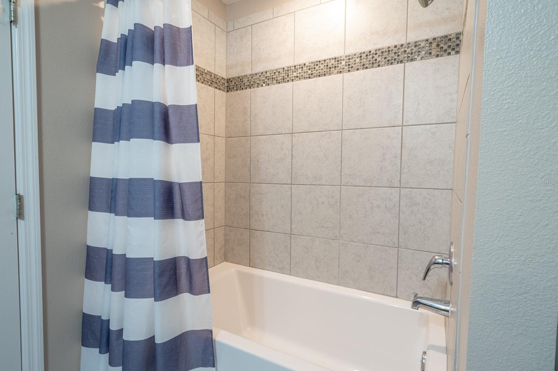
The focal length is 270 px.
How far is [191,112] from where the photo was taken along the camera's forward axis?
1096 millimetres

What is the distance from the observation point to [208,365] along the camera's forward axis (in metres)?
1.17

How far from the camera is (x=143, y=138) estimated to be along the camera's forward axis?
1065 millimetres

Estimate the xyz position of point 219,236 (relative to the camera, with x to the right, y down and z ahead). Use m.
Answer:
(-0.47, 0.39, 2.04)

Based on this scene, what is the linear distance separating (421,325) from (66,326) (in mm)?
1709

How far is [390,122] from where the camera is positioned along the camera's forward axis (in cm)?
151

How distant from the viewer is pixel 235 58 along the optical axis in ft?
6.45

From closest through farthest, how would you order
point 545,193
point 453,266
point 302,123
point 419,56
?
point 545,193 → point 453,266 → point 419,56 → point 302,123

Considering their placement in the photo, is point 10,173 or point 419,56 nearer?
point 10,173

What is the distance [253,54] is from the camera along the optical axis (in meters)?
1.90

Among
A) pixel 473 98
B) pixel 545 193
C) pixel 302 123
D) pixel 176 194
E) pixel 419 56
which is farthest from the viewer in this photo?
pixel 302 123

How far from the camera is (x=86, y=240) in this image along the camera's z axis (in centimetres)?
120

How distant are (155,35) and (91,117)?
0.49 meters

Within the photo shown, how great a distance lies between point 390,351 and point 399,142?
116 cm

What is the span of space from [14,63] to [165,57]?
1.78ft

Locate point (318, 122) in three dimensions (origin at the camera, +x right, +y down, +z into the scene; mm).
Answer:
(249, -405, 1702)

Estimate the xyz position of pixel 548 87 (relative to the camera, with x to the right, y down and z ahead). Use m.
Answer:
(0.34, -0.13, 0.35)

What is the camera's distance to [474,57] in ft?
1.72

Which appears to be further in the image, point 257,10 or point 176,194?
point 257,10

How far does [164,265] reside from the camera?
1066mm

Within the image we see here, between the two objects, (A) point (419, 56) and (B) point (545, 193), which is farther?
(A) point (419, 56)

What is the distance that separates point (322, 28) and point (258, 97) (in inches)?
23.2

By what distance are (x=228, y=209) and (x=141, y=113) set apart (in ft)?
3.70
